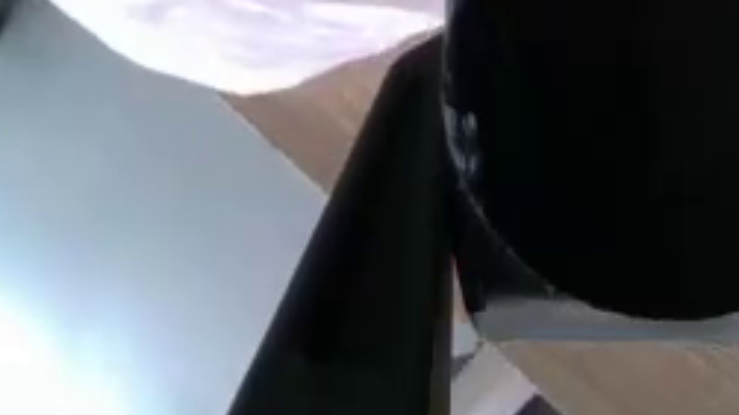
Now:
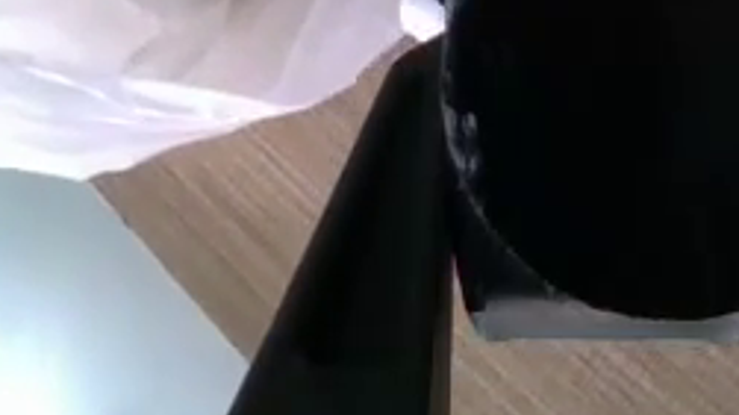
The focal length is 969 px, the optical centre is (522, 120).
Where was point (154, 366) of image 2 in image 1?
[217, 354]
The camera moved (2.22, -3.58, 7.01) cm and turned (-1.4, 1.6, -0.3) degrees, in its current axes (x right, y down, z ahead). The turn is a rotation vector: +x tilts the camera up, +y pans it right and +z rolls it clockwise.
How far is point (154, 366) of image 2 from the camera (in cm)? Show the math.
In image 1: (217, 354)
Lens distortion: small
Corrected for the turn = (217, 354) rotated by (1.4, -1.6, 0.3) degrees = (188, 329)
Disparity in y = 329 - 366 = -37 px
Pixels from centre = 329 - 120 = 209 px
Depth = (focal length × move down - pixels from centre × move ahead) / disparity = (969 × (-3.58) - 209 × 7.01) / (-37) = (-3469.02 - 1465.09) / (-37) = -4934.11 / (-37) = 133.4 cm
